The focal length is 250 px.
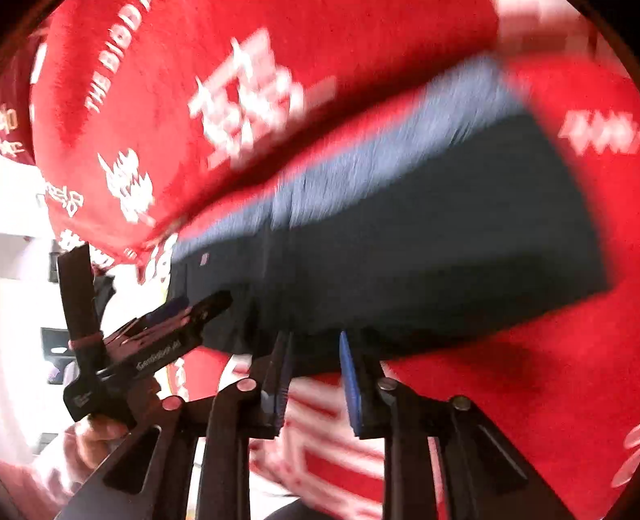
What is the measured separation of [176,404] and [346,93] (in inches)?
10.56

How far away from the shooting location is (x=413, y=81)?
7.17 inches

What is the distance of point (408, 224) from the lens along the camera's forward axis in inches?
6.82

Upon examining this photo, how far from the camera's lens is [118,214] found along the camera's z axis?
0.45m

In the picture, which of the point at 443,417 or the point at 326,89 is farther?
the point at 326,89

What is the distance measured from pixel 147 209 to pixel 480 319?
1.757 ft

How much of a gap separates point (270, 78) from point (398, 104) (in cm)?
12.7

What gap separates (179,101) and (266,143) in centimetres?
13.5

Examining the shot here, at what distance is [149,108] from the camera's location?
24.3cm

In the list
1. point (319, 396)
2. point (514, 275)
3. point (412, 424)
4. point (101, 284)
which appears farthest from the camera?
point (101, 284)

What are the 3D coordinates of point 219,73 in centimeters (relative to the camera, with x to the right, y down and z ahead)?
(-10.6, -20.3, 19.7)

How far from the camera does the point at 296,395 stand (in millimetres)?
216

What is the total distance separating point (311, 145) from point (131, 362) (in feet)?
0.89

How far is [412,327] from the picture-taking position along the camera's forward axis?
160 millimetres

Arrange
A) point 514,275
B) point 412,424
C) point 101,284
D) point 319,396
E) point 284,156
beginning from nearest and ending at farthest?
point 412,424 → point 514,275 → point 319,396 → point 284,156 → point 101,284

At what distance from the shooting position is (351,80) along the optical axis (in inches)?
7.57

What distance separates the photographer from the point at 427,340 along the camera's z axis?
0.497 ft

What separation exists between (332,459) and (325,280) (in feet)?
0.56

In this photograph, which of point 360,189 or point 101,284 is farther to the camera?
point 101,284

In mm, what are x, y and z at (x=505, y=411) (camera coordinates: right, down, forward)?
(124, 97, 107)

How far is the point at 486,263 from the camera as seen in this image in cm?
13.4

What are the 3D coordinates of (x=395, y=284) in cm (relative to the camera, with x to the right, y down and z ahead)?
(5.4, 1.7, 17.2)

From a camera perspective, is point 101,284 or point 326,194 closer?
point 326,194
